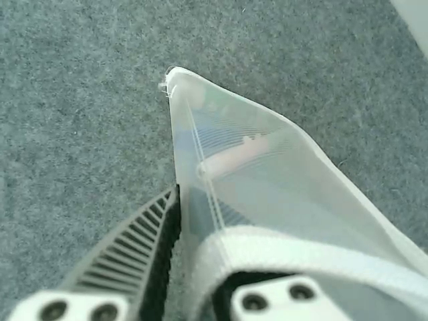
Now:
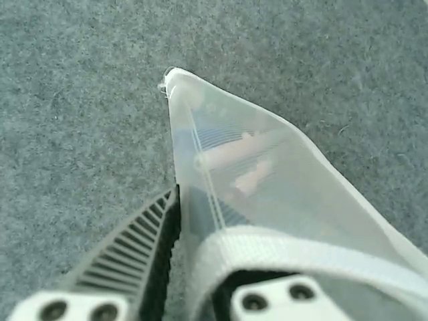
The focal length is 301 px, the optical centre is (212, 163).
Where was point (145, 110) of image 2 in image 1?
[160, 131]
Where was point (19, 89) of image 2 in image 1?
[44, 104]
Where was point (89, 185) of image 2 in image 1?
[100, 199]
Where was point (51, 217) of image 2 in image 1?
[60, 228]
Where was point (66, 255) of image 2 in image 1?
[71, 266]
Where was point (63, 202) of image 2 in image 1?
[74, 215]
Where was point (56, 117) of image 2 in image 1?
[75, 132]
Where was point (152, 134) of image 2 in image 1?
[164, 155]
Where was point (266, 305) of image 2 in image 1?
on the gripper
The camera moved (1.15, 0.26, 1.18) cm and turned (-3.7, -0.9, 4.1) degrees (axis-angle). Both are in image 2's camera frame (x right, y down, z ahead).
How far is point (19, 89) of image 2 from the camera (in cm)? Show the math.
In image 1: (44, 104)
Lens distortion: small
Corrected for the turn = (44, 104) rotated by (3.7, 0.9, -4.1) degrees = (43, 96)
Disparity in x = 43 − 19 = 24 px
Pixels from centre = 43 − 212 = -169 px
Depth = (focal length × move right − pixels from centre × move ahead) / disparity = (301 × 1.15 − (-169) × 1.18) / 24 = (346.15 − (-199.42)) / 24 = 545.57 / 24 = 22.7 cm
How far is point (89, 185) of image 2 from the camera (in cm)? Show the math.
In image 1: (100, 199)
Lens distortion: small
Corrected for the turn = (100, 199) rotated by (3.7, 0.9, -4.1) degrees = (108, 187)
Disparity in x = 108 − 89 = 19 px
Pixels from centre = 108 − 212 = -104 px
Depth = (focal length × move right − pixels from centre × move ahead) / disparity = (301 × 1.15 − (-104) × 1.18) / 19 = (346.15 − (-122.72)) / 19 = 468.87 / 19 = 24.7 cm
